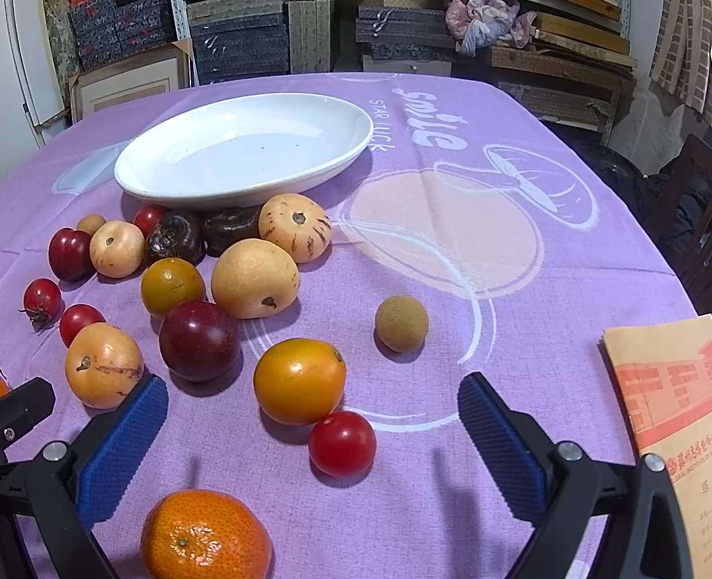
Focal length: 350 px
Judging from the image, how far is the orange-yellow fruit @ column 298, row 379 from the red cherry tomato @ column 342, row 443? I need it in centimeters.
3.1 centimeters
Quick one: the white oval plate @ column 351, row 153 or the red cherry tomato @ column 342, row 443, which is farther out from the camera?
the white oval plate
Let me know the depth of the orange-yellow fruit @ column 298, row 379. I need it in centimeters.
13.5 centimeters
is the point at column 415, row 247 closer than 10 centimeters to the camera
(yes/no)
no
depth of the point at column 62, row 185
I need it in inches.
13.2 inches
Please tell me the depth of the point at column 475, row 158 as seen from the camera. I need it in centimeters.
35.0 centimeters
